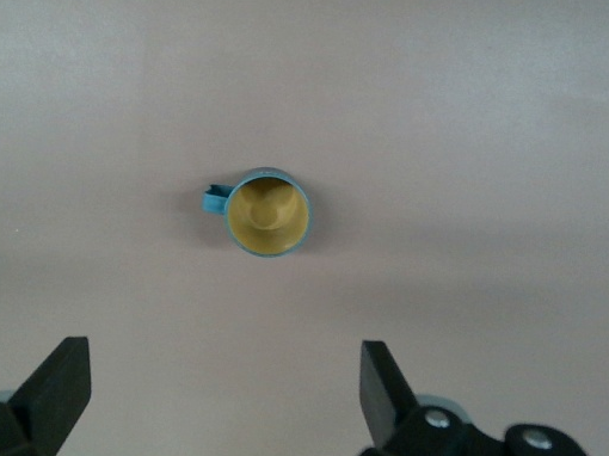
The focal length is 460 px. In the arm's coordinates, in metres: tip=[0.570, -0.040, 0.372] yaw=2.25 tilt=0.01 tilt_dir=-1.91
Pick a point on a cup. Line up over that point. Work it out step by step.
Cup: at (269, 213)
Spot straight below the gripper: (248, 199)
Error right in the picture ≈ 0.024 m
Error up in the picture ≈ -0.017 m
Picture right, in the arm's axes = (cos(yaw), sin(yaw)) = (cos(2.25), sin(2.25)) = (-0.628, 0.778)
Picture up, in the arm's axes = (-sin(yaw), cos(yaw)) = (-0.778, -0.628)
Move = error right × picture right + error up × picture up = 0.024 × (-0.628, 0.778) + (-0.017) × (-0.778, -0.628) = (-0.002, 0.029) m
Target = tip + move = (0.570, -0.040) + (-0.002, 0.029) = (0.568, -0.011) m
Length of the move = √((-0.002)² + 0.029²) = 0.029 m
Lined up before the move (within 0.02 m)? 0.029 ≥ 0.02, so no
